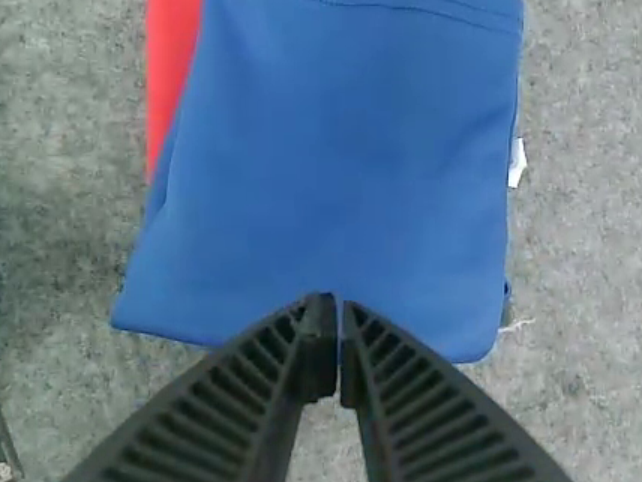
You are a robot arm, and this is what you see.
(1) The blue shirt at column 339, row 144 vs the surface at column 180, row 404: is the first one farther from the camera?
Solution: yes
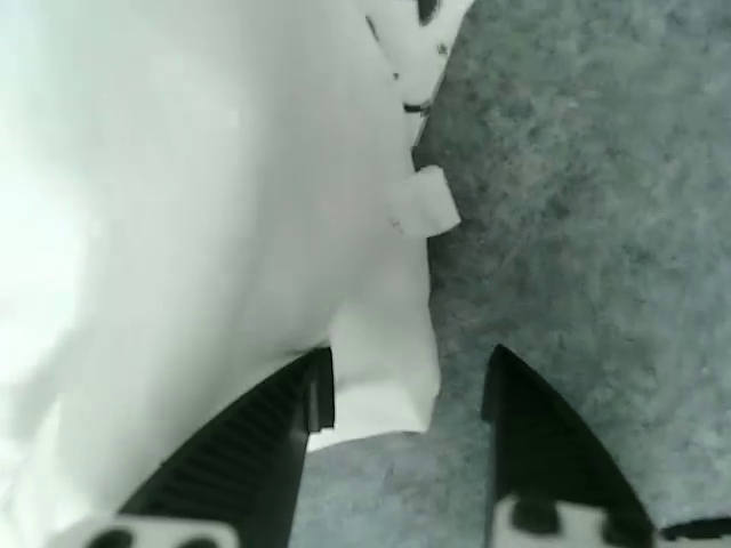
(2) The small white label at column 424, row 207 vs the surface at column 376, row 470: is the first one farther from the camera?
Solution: no
